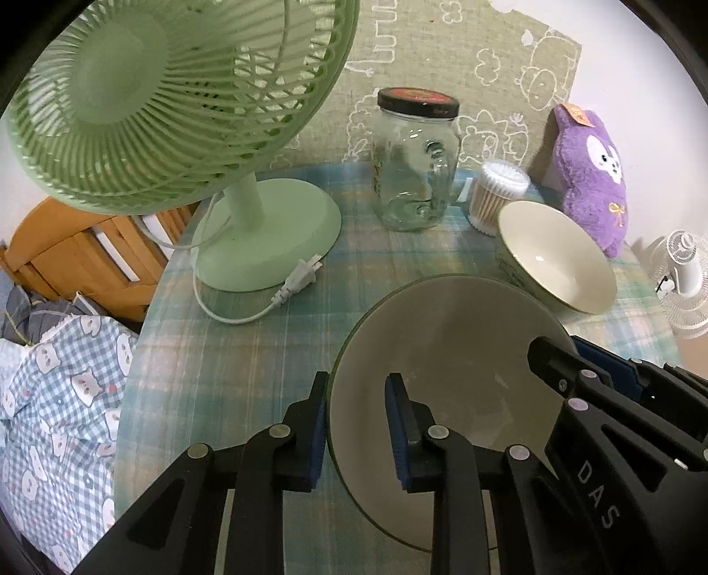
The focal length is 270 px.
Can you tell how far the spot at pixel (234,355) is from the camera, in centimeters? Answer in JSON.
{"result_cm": 19.8}
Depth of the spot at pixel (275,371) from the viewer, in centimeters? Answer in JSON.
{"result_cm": 19.1}
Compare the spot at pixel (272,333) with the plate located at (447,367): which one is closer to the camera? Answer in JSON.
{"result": "plate located at (447,367)"}
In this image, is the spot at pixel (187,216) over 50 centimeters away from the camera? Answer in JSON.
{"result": false}
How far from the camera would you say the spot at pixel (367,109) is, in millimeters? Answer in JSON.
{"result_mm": 267}
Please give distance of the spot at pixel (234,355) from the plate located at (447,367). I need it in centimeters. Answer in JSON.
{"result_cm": 15.7}
